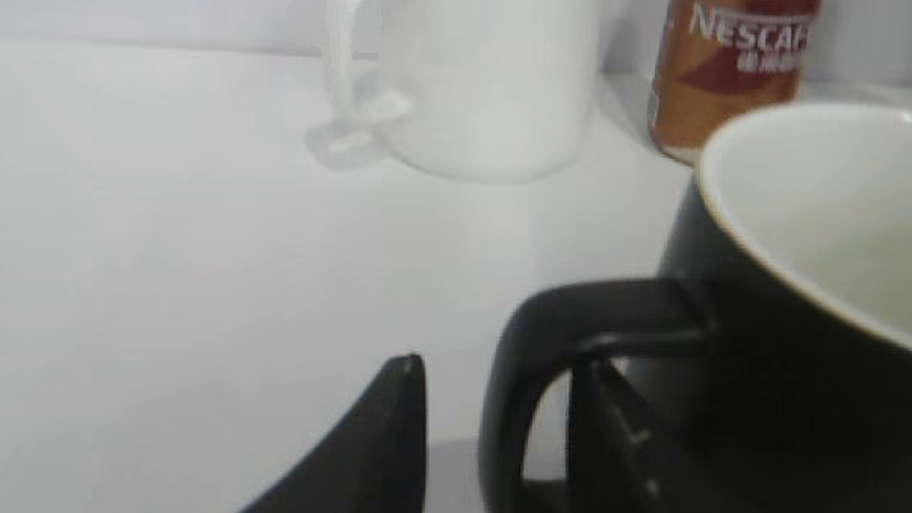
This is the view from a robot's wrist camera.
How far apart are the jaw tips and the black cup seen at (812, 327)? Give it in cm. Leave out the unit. 5.0
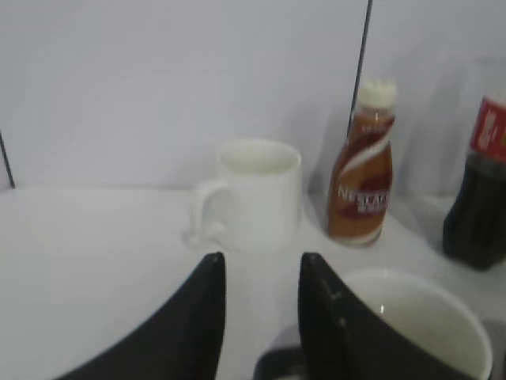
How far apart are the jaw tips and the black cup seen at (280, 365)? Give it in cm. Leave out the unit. 9.1
